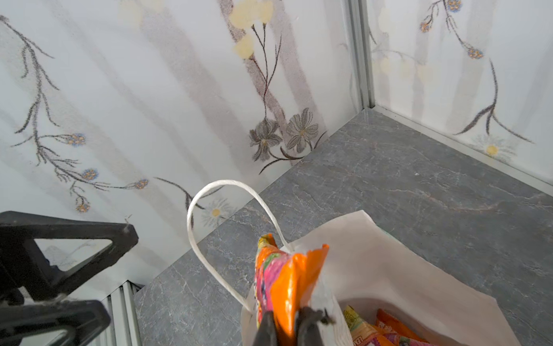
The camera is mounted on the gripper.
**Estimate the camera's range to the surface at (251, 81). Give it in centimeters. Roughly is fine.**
Approximately 56 cm

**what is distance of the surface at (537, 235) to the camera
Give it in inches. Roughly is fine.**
Approximately 16 in

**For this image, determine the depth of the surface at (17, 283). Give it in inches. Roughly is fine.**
Approximately 7 in

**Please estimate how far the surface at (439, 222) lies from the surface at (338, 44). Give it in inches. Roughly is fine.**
Approximately 16 in

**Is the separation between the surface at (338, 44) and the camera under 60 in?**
Yes

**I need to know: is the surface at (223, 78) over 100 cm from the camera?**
No

